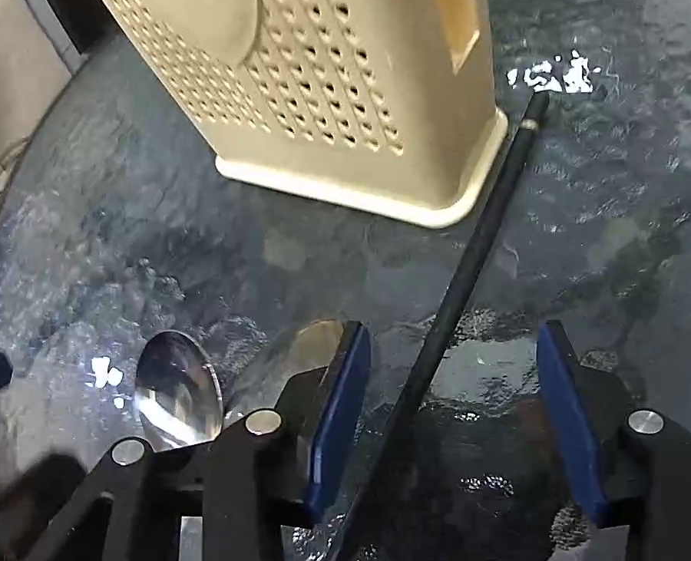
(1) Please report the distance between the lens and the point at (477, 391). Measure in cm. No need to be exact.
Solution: Roughly 14 centimeters.
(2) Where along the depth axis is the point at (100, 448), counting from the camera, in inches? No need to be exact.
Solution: Maybe 7 inches.
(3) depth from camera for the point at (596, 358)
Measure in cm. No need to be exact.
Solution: Estimated at 13 centimeters.
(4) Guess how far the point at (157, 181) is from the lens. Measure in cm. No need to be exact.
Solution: Looks like 25 centimeters.
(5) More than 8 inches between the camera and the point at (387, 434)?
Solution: no
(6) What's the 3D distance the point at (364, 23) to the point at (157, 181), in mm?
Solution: Roughly 186 millimeters in a straight line.
